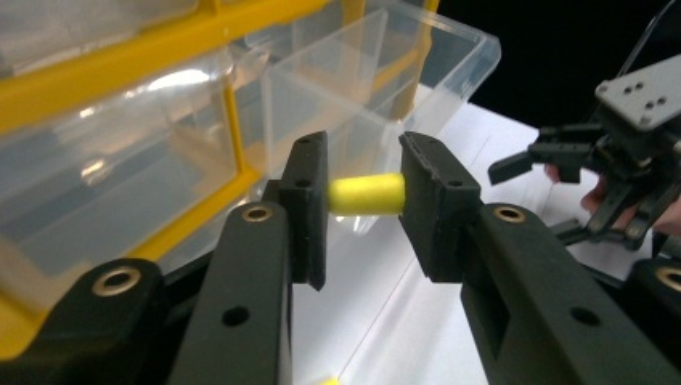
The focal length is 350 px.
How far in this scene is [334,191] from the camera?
96 millimetres

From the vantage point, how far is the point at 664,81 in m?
0.243

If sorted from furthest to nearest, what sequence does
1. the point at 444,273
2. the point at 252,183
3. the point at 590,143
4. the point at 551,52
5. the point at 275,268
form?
the point at 551,52, the point at 590,143, the point at 252,183, the point at 444,273, the point at 275,268

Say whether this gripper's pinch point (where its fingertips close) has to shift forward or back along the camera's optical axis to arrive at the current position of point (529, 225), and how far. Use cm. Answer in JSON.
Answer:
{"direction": "back", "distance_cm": 3.4}

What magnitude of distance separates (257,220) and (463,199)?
4.6 cm

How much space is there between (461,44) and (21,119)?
0.213 m

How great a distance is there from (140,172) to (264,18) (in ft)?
0.308

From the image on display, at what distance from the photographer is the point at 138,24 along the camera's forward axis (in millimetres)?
128

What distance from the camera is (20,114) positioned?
0.341ft

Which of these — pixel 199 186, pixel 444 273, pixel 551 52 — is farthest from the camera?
pixel 551 52

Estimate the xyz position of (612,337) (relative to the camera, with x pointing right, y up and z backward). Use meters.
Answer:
(0.038, -0.020, -0.049)

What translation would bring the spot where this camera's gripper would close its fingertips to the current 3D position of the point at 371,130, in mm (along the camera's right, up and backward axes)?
(8, 20, -32)

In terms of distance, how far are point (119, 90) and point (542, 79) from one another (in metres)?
1.294

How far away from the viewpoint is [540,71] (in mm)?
1125

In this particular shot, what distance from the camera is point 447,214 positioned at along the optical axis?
0.082m

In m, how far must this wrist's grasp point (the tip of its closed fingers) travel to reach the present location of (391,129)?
0.037

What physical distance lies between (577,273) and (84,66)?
0.147 meters

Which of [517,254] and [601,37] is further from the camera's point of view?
[601,37]

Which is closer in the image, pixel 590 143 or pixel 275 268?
pixel 275 268

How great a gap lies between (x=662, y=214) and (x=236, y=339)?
0.337 metres

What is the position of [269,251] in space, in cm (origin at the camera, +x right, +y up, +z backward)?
(-1.4, -1.1, -6.6)

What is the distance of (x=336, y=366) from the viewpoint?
259 millimetres

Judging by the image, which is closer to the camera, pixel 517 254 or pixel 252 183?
pixel 517 254

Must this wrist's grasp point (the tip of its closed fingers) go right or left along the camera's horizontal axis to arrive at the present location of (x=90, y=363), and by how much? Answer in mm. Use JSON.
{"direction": "left", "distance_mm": 39}

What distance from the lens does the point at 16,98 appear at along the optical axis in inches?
4.02

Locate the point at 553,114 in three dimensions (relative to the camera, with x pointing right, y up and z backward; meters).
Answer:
(0.721, 0.265, -1.174)

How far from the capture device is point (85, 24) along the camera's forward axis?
0.115 m
